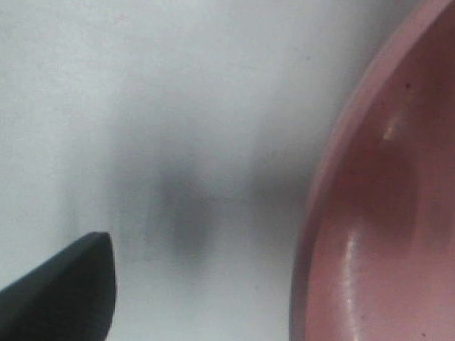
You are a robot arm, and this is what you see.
Is the round pink plate seen at x=449, y=117 inside 8.7 cm of the manipulator's finger tips? Answer yes or no. Answer: Yes
